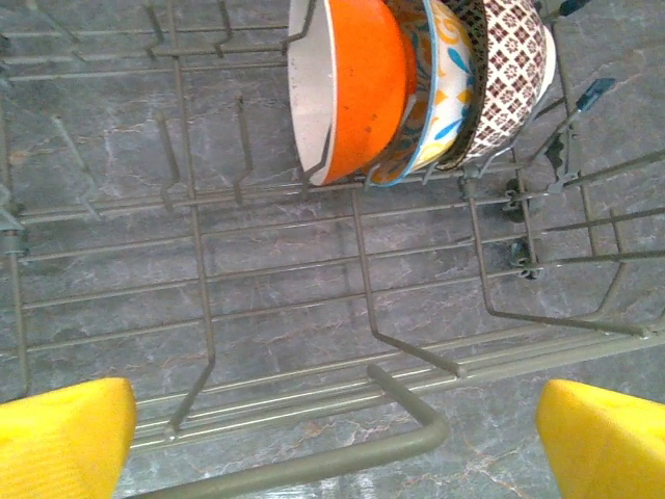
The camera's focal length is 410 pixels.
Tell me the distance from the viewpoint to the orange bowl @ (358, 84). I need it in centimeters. around 19.0 centimeters
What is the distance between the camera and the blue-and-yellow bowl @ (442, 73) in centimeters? around 20.3 centimeters
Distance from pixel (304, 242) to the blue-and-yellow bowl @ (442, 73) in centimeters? around 15.7 centimeters
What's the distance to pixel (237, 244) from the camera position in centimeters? around 30.2 centimeters
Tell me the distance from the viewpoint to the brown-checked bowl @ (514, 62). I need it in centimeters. around 20.5 centimeters
